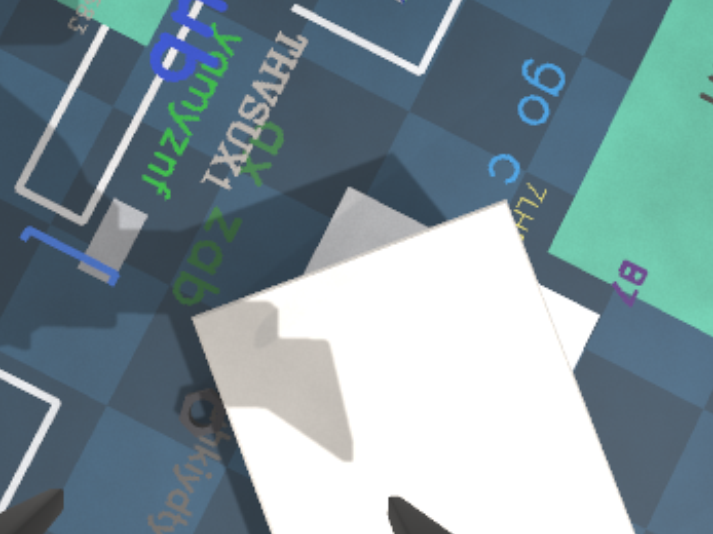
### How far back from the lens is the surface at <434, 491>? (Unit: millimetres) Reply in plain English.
The distance between the camera and the surface at <434, 491> comes out to 178 mm.

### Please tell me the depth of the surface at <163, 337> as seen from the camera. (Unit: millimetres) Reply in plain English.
The surface at <163, 337> is at a depth of 235 mm.

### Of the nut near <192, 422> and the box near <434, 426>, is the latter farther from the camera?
no

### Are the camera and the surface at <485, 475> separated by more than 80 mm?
yes

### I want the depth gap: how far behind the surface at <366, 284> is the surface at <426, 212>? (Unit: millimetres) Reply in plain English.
Behind the surface at <366, 284>, at a greater camera distance, sits the surface at <426, 212>, by 65 mm.

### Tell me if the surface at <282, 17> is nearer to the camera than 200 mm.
no

